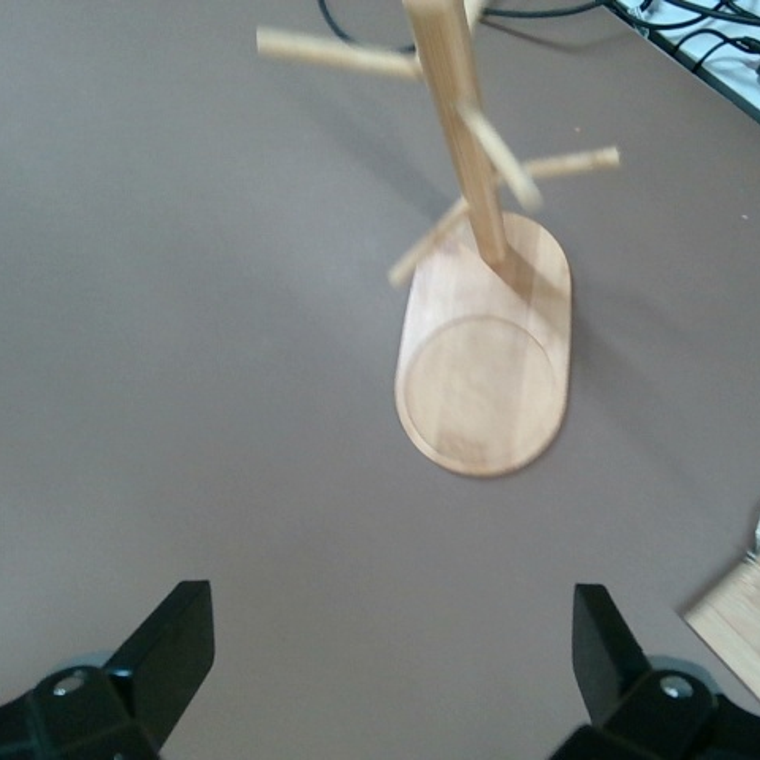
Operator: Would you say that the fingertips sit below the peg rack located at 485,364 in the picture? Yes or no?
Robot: Yes.
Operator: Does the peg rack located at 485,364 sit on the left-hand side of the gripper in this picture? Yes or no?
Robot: No
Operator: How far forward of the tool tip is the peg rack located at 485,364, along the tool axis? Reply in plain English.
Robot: 34.0 cm.
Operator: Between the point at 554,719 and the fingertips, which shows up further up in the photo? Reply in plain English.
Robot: In the photo, the fingertips appear further up.
